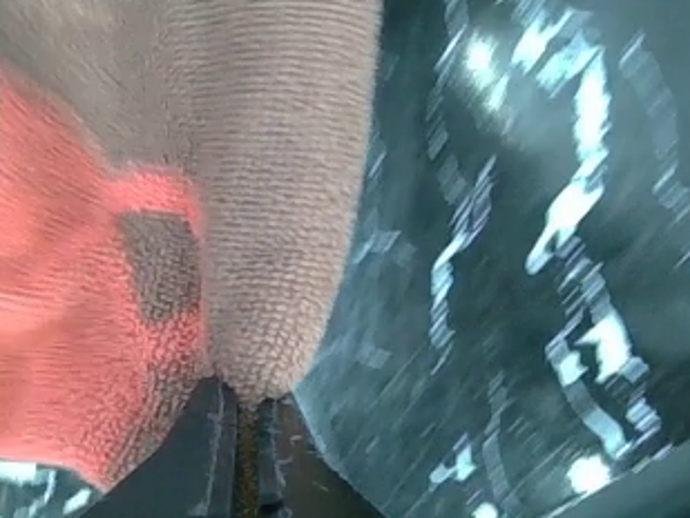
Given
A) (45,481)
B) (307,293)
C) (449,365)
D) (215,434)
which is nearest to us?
(215,434)

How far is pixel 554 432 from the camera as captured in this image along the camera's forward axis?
9.13 inches

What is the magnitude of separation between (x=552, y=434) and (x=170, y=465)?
0.496ft

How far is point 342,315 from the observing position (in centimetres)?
20.4

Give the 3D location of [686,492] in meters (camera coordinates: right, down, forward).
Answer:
(0.098, 0.067, 0.256)

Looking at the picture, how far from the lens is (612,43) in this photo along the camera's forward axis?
0.215 m

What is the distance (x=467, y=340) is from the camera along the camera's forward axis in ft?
0.713

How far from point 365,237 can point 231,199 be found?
6.2 centimetres

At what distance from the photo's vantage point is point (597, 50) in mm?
213

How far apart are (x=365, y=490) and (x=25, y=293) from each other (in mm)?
94

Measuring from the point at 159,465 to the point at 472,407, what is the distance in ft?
0.433

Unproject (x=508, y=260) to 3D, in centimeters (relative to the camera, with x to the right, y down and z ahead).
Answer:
(3.9, 0.1, 21.7)

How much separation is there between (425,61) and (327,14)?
0.058 metres

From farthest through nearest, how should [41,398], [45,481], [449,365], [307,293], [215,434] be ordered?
[449,365]
[45,481]
[41,398]
[307,293]
[215,434]

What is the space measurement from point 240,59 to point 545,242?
0.340 ft

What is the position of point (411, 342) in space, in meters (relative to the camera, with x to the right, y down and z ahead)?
(0.016, 0.020, 0.212)

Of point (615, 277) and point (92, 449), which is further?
point (615, 277)

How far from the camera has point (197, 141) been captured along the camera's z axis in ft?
0.492

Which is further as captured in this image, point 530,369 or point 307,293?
point 530,369

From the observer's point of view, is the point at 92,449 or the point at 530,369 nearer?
the point at 92,449

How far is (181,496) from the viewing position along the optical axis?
92 mm

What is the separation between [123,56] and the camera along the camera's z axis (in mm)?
162

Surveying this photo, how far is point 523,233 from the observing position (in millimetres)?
216
